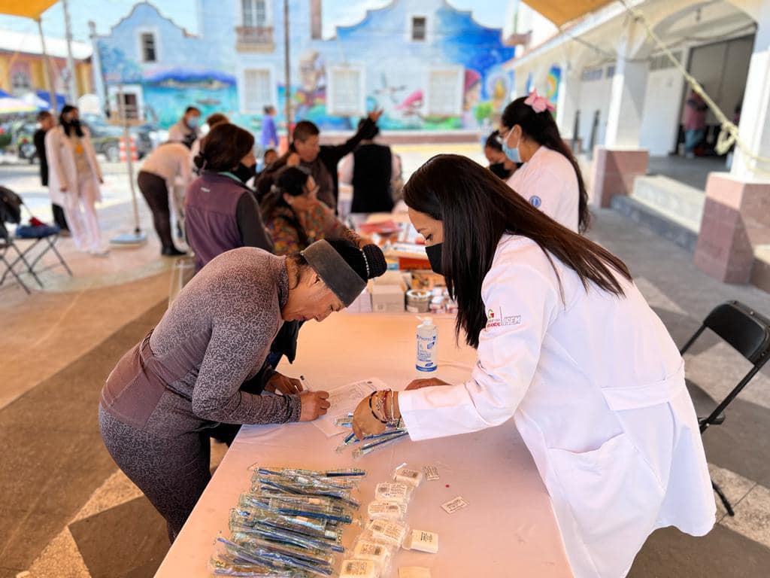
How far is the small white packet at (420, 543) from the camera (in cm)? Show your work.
Endpoints: (404, 539), (438, 544)
Real size ≈ 7.0 cm
Size in pixels = √((438 − 404)² + (544 − 539)²) = 34 px
Focal length ≈ 550 px
Distance from the camera = focal length × real size / size in pixels = 550 × 7.0 / 34 = 113.2 cm
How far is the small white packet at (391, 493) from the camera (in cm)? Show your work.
Endpoints: (375, 489), (411, 494)
Real size ≈ 8.4 cm
Size in pixels = √((411 − 375)² + (494 − 489)²) = 36 px
Distance from the camera = focal length × real size / size in pixels = 550 × 8.4 / 36 = 128.3 cm
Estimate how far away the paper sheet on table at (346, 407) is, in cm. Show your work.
Endpoints: (376, 378), (326, 436)
Real size ≈ 23.4 cm
Size in pixels = √((376 − 326)² + (436 − 378)²) = 77 px
Distance from the camera = focal length × real size / size in pixels = 550 × 23.4 / 77 = 167.1 cm
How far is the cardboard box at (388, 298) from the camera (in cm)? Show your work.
Endpoints: (371, 298), (404, 298)
Real size ≈ 14.8 cm
Size in pixels = 404 − 371 = 33 px
Distance from the camera = focal length × real size / size in pixels = 550 × 14.8 / 33 = 246.7 cm
